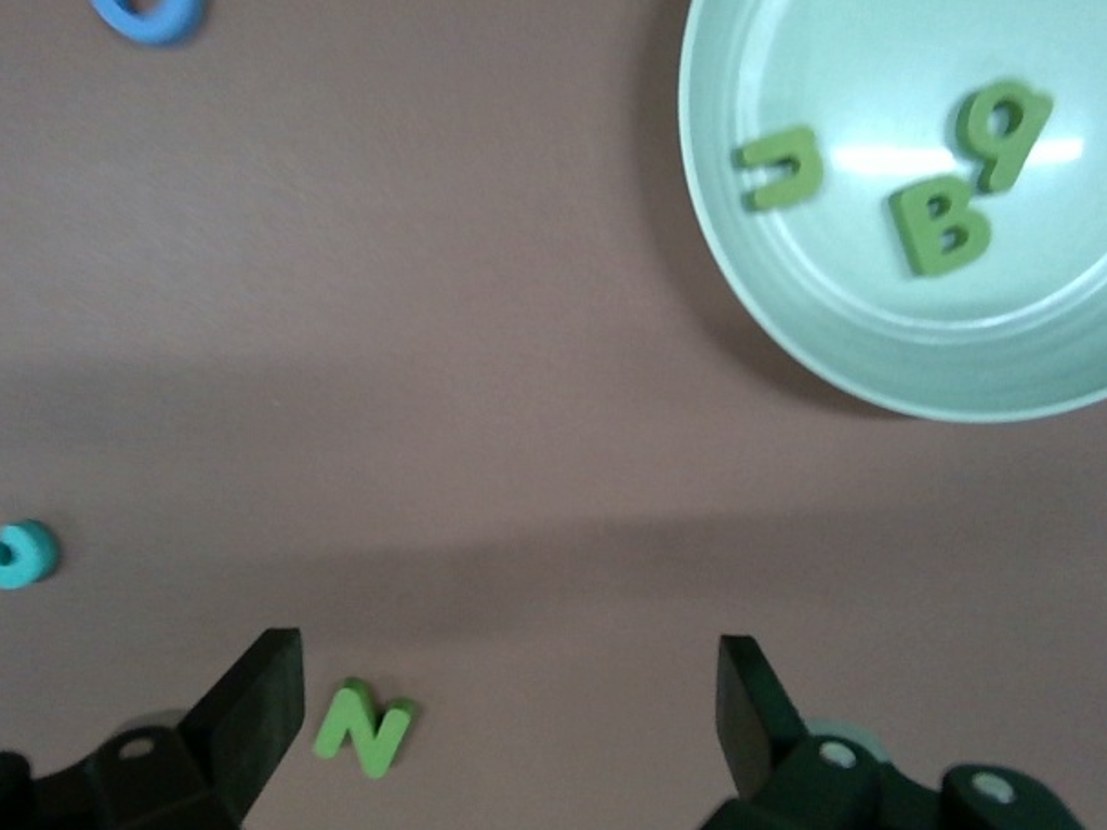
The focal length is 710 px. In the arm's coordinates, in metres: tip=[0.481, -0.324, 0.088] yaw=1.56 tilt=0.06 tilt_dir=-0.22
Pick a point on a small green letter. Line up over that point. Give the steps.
Small green letter: pixel (944, 233)
Where the gripper would land: (530, 533)
Offset right in the picture ~ 0.140 m
Offset up in the picture ~ 0.105 m
Picture right, in the arm's axes = (cos(yaw), sin(yaw)) = (cos(1.56), sin(1.56)) = (0.011, 1.000)
Picture up, in the arm's axes = (-sin(yaw), cos(yaw)) = (-1.000, 0.011)
Move = offset right * picture right + offset up * picture up = 0.140 * (0.011, 1.000) + 0.105 * (-1.000, 0.011) = (-0.103, 0.141) m
Goal = tip + move = (0.481, -0.324) + (-0.103, 0.141) = (0.378, -0.183) m
Length of the move = sqrt((-0.103)**2 + 0.141**2) = 0.175 m
Lined up before moving (within 0.02 m)? 0.175 >= 0.02, so no
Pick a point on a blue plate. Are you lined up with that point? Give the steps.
Blue plate: pixel (867, 51)
Where the gripper would land: (530, 533)
Offset right in the picture ~ 0.112 m
Offset up in the picture ~ 0.163 m
Picture right, in the arm's axes = (cos(yaw), sin(yaw)) = (cos(1.56), sin(1.56)) = (0.011, 1.000)
Picture up, in the arm's axes = (-sin(yaw), cos(yaw)) = (-1.000, 0.011)
Move = offset right * picture right + offset up * picture up = 0.112 * (0.011, 1.000) + 0.163 * (-1.000, 0.011) = (-0.162, 0.114) m
Goal = tip + move = (0.481, -0.324) + (-0.162, 0.114) = (0.319, -0.210) m
Length of the move = sqrt((-0.162)**2 + 0.114**2) = 0.198 m
Lined up (within 0.02 m)? 0.198 >= 0.02, so no
